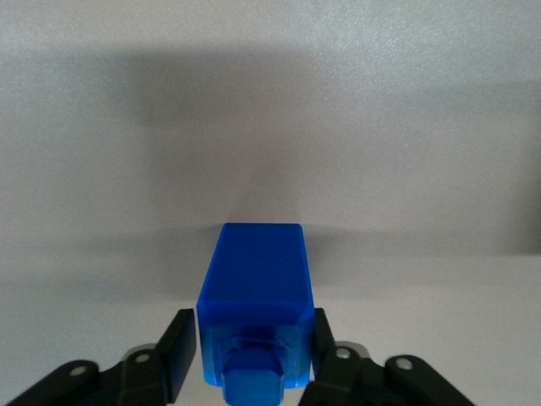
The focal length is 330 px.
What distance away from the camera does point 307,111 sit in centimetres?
16.2

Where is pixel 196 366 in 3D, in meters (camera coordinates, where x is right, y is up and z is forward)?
(-0.055, -0.115, 0.228)

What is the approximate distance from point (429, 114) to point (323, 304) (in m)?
0.127

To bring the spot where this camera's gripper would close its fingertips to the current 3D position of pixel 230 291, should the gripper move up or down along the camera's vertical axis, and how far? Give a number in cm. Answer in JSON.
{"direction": "up", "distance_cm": 1.9}

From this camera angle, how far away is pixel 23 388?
0.241 metres

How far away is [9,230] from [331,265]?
0.192 metres

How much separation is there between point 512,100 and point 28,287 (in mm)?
298

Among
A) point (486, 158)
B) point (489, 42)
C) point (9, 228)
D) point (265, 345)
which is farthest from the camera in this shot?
point (9, 228)

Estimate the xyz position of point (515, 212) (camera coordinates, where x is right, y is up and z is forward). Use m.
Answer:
(0.136, -0.005, 0.181)

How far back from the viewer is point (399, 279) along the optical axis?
0.200m

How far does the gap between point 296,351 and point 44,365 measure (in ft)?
0.703

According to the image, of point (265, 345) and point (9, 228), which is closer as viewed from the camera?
point (265, 345)

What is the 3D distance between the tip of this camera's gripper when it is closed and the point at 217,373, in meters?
0.033

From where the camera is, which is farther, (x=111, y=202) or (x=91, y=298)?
(x=91, y=298)

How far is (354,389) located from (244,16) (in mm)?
152

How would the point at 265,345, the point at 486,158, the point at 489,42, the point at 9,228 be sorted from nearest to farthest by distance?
the point at 265,345, the point at 489,42, the point at 486,158, the point at 9,228

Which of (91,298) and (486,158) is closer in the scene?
(486,158)

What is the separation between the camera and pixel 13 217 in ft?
0.616

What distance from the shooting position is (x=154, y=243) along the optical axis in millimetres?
193

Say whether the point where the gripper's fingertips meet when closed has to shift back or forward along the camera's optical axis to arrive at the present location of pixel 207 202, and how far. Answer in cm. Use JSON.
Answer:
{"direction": "forward", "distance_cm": 2.7}

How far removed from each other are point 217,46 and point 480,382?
28.0 centimetres

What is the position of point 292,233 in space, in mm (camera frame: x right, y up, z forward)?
(10, -16, 176)

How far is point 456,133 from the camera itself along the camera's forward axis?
16.5 cm

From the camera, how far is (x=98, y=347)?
225 mm

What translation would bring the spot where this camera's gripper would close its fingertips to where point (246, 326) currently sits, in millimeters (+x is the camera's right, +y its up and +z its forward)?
(-1, 8, -35)

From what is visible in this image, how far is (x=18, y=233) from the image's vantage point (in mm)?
191

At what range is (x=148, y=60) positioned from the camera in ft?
0.507
